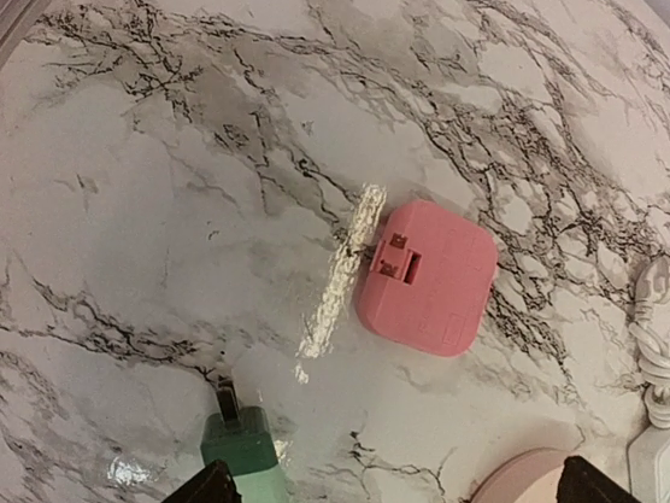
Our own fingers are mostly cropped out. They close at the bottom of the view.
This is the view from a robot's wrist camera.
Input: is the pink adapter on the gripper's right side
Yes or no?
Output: yes
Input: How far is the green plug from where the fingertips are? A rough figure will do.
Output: 7 cm
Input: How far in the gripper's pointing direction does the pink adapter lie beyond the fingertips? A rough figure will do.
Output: 10 cm
